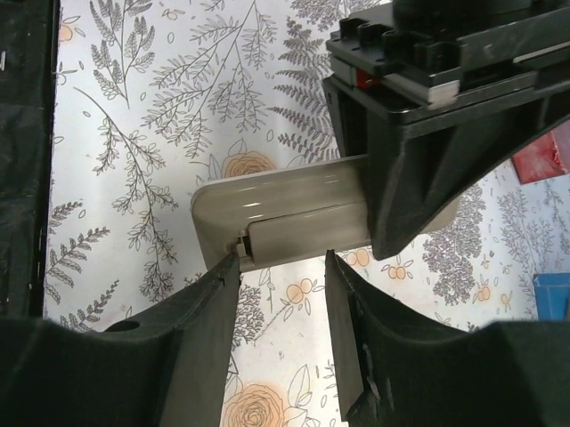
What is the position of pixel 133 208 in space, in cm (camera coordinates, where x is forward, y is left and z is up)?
(19.8, 8.7, 0.5)

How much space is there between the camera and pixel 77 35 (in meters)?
0.203

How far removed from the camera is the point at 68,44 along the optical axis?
200 millimetres

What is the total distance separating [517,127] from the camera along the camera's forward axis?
0.133 metres

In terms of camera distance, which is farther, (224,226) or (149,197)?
(149,197)

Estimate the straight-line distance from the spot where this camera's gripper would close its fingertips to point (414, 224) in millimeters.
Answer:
63

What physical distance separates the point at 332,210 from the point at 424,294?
0.164m

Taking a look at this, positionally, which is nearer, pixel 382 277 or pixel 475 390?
pixel 475 390

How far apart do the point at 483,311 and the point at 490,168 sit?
204 mm

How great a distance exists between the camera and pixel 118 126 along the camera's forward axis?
203 mm

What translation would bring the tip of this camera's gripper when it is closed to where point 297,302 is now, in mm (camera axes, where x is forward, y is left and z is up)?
(80, -9, -36)

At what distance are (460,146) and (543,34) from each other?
0.040 m

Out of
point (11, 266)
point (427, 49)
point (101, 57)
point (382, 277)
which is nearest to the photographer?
point (427, 49)

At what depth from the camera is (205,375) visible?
0.085 m

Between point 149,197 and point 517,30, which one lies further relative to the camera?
point 149,197

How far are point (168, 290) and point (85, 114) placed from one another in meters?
0.111

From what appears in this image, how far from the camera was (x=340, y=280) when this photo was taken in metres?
0.110

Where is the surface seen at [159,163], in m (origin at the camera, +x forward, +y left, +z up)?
(0.209, 0.075, 0.032)

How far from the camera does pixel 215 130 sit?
227mm

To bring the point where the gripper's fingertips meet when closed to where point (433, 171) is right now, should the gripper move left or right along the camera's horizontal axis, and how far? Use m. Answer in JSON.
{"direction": "right", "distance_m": 0.059}

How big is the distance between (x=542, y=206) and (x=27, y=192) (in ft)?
1.444

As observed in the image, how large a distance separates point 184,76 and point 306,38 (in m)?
0.106

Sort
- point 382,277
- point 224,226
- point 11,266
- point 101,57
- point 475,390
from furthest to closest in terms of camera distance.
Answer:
1. point 382,277
2. point 101,57
3. point 11,266
4. point 224,226
5. point 475,390

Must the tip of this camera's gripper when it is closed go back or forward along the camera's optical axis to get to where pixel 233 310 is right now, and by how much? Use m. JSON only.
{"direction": "back", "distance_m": 0.022}

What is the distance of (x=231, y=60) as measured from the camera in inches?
9.50

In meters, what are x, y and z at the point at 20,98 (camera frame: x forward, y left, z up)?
(0.188, 0.144, 0.065)

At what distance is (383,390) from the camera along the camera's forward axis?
63mm
